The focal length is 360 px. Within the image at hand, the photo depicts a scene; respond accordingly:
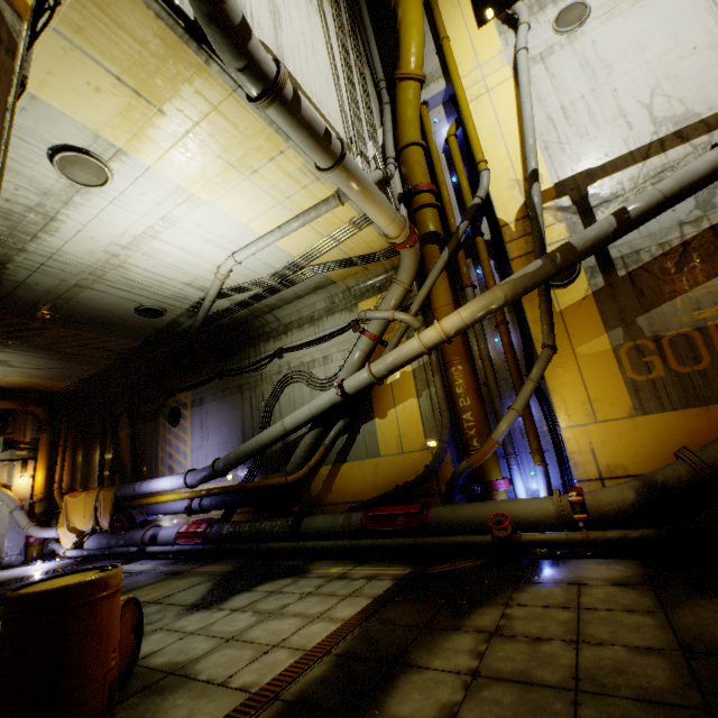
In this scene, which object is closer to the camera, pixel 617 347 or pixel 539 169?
pixel 617 347

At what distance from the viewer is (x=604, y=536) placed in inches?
216

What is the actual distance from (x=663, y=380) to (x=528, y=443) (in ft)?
8.87

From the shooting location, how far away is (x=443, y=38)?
10.4 metres

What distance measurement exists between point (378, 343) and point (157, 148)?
6.09m

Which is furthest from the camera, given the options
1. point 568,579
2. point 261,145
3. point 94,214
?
point 94,214

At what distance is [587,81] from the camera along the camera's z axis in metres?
8.45

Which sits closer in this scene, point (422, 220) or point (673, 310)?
point (673, 310)

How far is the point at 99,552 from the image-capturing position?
12.6 m

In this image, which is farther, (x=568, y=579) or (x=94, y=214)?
(x=94, y=214)

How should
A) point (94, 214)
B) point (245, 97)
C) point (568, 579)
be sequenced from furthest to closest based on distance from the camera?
point (94, 214) → point (245, 97) → point (568, 579)

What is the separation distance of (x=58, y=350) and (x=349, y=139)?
40.4 ft

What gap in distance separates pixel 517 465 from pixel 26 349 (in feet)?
51.4

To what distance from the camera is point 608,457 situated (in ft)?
22.9

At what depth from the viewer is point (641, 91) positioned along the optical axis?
7.82m

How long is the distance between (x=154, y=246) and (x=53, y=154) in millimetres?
2563

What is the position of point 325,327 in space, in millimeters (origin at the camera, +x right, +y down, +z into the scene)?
(-1039, -1003, 11266)

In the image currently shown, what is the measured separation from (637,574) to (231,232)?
9158 mm

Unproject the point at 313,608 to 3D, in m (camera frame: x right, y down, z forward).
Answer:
(-0.63, 3.47, 4.98)

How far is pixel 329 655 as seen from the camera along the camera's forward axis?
3641 mm

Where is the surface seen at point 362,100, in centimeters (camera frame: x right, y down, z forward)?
(11, -703, 976)

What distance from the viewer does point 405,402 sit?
9.41 meters

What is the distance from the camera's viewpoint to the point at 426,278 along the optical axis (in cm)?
930
